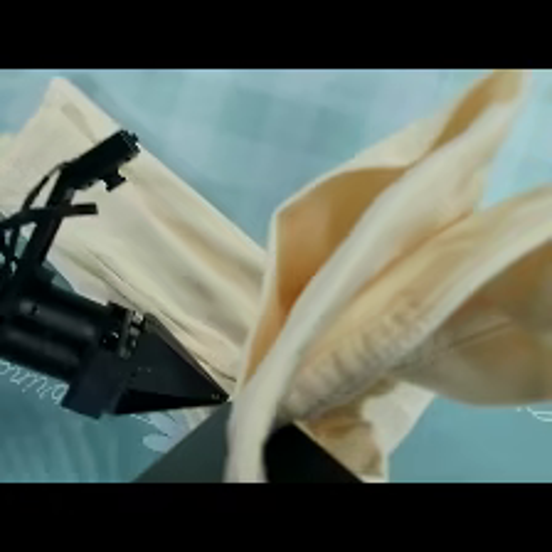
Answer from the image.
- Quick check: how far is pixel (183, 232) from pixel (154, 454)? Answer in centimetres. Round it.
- 19 cm
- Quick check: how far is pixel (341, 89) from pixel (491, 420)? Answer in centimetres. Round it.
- 28 cm
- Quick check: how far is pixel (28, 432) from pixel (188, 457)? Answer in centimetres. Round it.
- 42 cm
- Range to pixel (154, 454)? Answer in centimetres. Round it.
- 49 cm
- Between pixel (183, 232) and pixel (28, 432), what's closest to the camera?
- pixel (183, 232)
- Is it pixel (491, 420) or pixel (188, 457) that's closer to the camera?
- pixel (188, 457)
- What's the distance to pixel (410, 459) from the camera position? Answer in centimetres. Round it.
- 43 cm
